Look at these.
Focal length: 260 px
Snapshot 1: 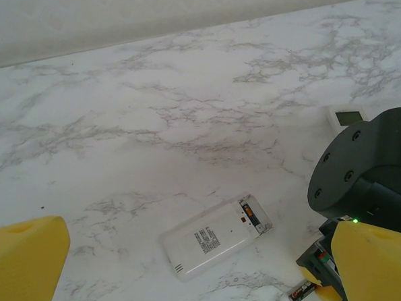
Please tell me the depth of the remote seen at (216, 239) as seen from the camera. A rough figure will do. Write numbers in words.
Twelve inches.
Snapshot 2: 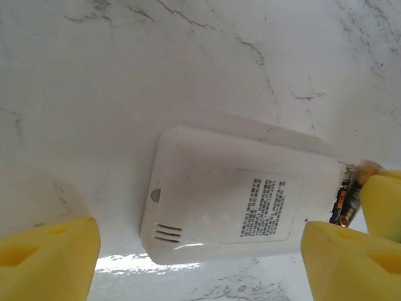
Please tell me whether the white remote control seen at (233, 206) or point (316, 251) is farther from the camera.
The white remote control seen at (233, 206).
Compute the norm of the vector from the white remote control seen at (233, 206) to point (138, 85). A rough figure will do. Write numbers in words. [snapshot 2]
Two inches.
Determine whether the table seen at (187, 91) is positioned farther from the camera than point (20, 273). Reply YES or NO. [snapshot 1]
YES.
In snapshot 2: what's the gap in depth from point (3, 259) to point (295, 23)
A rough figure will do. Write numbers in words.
Two inches.
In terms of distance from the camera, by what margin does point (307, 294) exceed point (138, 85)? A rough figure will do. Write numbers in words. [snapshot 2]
Three inches.
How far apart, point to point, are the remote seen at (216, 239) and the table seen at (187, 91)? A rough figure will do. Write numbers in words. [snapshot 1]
Ten inches.
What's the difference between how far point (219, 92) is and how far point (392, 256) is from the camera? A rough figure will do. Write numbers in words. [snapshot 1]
Fifteen inches.
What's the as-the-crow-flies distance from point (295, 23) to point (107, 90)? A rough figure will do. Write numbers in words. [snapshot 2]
Four inches.
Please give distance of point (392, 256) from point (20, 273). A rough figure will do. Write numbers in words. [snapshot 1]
Four inches.
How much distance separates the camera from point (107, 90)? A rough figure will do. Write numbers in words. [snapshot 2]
Four inches.
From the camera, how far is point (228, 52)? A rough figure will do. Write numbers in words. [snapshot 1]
Twenty inches.
